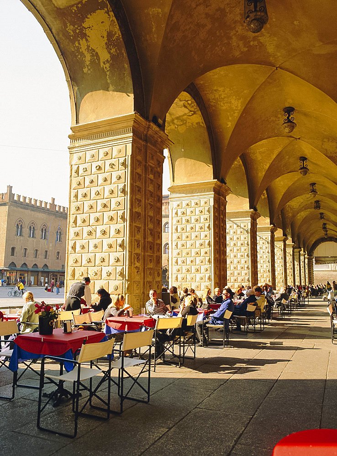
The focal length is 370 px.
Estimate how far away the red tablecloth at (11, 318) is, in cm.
675.6
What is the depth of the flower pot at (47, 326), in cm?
413.7
